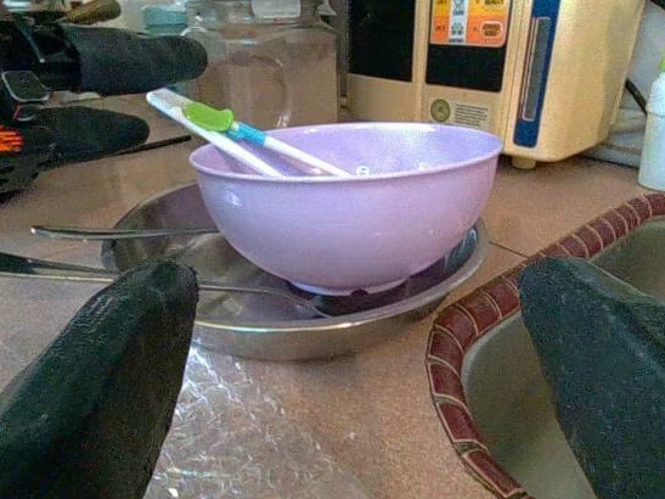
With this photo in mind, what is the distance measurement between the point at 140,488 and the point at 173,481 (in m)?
0.091

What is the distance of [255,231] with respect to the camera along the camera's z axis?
19.7cm

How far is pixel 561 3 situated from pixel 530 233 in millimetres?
155

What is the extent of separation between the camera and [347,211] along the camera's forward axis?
17.8cm

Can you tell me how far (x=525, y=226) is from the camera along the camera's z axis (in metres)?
0.317

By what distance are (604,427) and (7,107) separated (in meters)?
0.198

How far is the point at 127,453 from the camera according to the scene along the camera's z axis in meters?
0.067

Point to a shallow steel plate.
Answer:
(299, 320)

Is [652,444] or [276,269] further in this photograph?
[276,269]

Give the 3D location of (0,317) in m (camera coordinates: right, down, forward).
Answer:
(-0.163, 0.033, 0.235)

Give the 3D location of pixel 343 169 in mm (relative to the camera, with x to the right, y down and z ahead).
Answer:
(7, -47, 290)

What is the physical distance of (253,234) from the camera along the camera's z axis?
0.652ft

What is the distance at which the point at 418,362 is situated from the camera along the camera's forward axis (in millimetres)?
201

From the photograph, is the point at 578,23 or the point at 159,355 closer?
the point at 159,355

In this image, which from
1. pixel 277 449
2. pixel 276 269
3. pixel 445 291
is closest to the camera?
pixel 277 449

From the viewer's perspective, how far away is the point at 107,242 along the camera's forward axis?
0.708 ft

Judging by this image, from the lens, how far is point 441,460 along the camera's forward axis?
15.9 centimetres

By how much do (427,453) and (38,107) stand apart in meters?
0.184
